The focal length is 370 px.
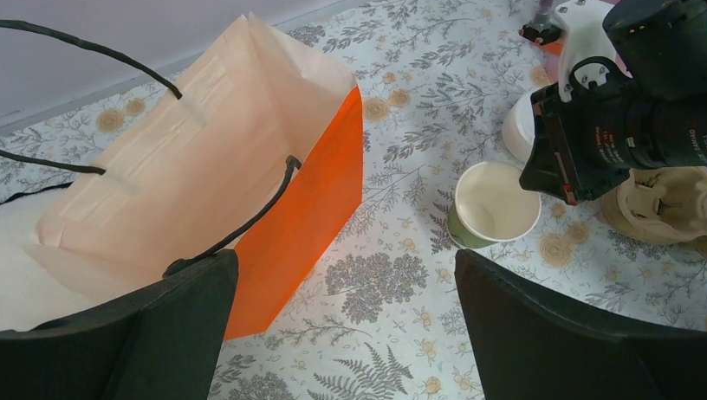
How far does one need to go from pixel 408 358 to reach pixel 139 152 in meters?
0.370

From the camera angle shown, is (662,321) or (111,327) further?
(662,321)

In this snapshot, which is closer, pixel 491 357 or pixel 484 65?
pixel 491 357

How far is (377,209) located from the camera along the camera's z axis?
507 millimetres

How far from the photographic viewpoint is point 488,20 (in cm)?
59.5

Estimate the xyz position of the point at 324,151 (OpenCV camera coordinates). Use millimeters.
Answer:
(-20, -33, 254)

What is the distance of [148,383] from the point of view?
83 millimetres

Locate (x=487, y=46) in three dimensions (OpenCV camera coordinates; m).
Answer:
(0.209, -0.240, 0.581)

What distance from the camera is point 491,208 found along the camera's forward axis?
0.448 metres

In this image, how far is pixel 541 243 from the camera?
49.5 centimetres

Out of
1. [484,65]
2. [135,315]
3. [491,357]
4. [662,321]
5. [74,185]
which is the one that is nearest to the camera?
[135,315]

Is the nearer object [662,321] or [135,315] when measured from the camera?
[135,315]

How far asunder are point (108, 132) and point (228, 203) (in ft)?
0.896

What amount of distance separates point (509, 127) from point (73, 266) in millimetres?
495

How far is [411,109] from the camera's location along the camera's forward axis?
21.64 inches

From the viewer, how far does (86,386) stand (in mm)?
63

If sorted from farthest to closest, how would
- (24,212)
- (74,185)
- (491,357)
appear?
(24,212) > (74,185) > (491,357)

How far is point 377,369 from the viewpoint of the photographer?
451mm

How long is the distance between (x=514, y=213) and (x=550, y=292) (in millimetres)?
345

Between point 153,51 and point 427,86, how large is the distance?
0.406 metres

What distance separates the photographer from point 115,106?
0.552 m

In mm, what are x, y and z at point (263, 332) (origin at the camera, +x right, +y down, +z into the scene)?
(-112, 165, 461)

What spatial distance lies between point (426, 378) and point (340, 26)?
524mm
